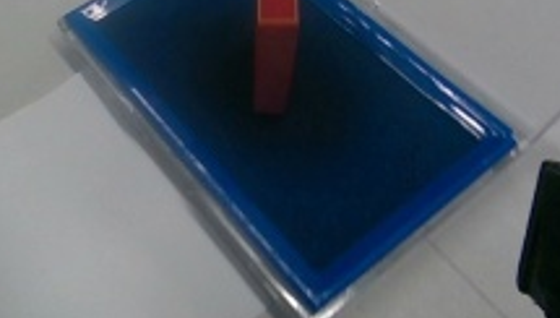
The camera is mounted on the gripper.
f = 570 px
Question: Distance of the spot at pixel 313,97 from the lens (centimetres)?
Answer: ~18.4 centimetres

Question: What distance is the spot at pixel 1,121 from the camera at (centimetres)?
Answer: ~19.1 centimetres

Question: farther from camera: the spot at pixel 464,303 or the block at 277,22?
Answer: the spot at pixel 464,303

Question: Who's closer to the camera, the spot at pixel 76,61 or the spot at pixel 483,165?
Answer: the spot at pixel 483,165

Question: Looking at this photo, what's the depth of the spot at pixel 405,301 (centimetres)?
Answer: ~17.2 centimetres

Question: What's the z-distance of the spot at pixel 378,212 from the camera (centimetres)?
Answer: ~16.8 centimetres

